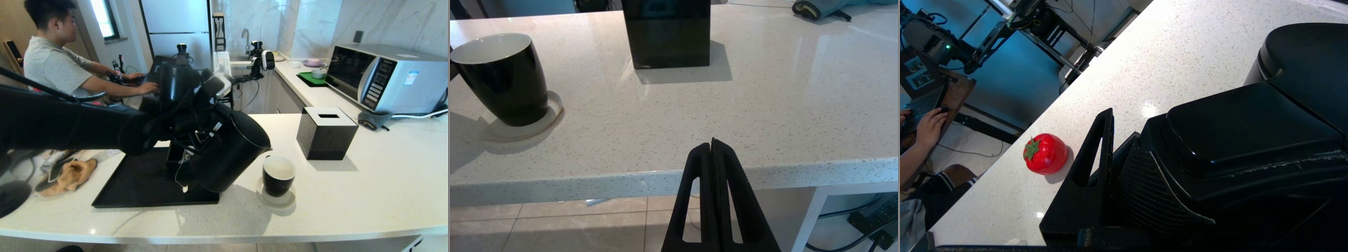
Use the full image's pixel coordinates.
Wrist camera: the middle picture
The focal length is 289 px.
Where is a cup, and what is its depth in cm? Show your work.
Position in the image: (504, 81)
Opposite edges: (486, 35), (518, 126)
Size in pixels = √((518 - 486)² + (126 - 35)²) = 96 px
Real size ≈ 11.9 cm
Distance from the camera = focal length × real size / size in pixels = 289 × 11.9 / 96 = 35.8 cm
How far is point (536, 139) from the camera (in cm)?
35.4
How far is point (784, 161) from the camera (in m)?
0.309
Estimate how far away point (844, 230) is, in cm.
70.9
